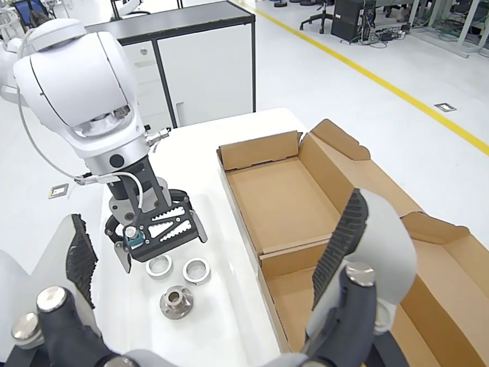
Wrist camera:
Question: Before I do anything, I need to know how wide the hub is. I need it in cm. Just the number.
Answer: 5.4

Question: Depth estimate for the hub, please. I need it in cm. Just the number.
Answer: 42.9

